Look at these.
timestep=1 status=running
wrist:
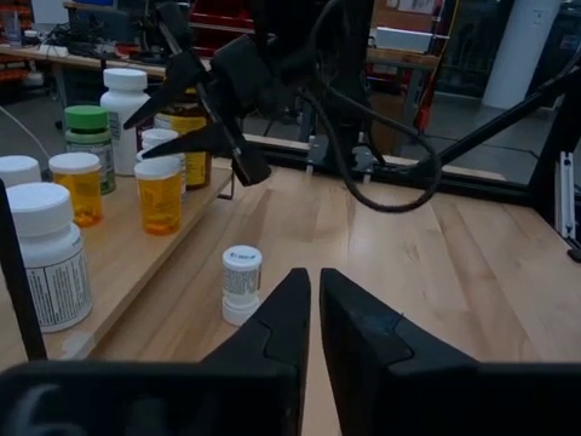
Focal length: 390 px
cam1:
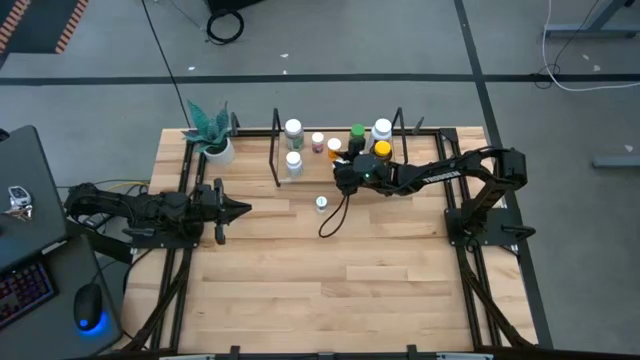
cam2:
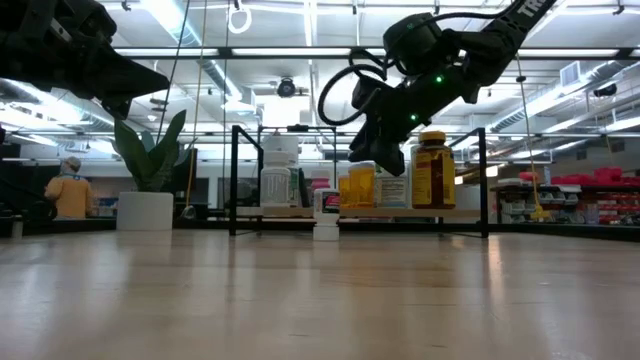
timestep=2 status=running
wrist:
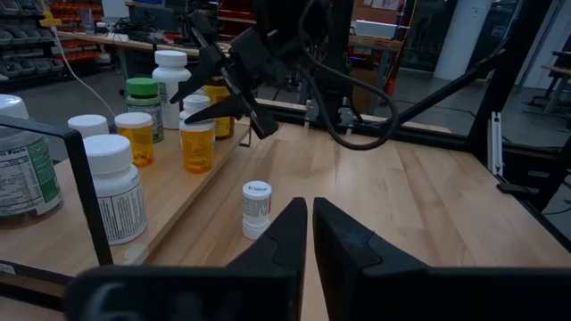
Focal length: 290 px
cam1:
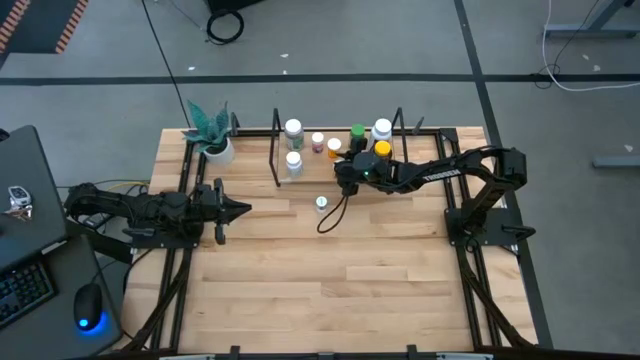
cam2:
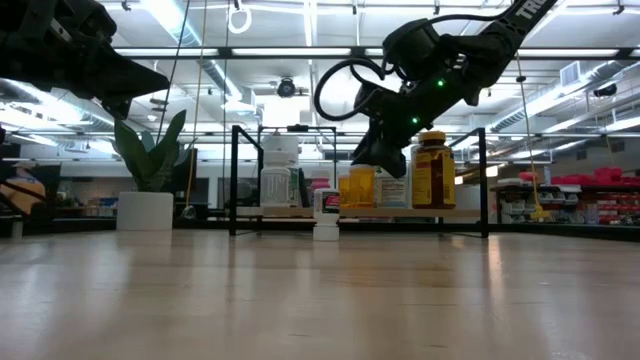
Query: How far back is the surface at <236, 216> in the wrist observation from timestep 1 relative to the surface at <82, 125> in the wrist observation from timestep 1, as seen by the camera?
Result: roughly 0.128 meters
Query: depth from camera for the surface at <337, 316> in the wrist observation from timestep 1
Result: roughly 0.084 meters
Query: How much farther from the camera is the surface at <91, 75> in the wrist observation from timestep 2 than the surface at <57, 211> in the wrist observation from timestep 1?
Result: 3.522 meters
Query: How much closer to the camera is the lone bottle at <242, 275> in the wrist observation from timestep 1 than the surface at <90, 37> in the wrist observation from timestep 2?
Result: 1.876 meters
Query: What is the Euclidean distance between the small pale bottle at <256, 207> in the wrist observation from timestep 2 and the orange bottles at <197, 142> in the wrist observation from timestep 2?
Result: roughly 0.125 meters
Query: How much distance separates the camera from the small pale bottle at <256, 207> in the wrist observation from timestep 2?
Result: roughly 0.341 meters
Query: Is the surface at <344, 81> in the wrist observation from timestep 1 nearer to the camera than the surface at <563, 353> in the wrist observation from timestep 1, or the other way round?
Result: the surface at <563, 353> in the wrist observation from timestep 1
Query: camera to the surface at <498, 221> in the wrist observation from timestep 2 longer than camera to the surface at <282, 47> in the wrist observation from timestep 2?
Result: yes
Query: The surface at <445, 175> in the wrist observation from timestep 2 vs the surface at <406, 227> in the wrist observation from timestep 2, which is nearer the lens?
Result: the surface at <406, 227> in the wrist observation from timestep 2
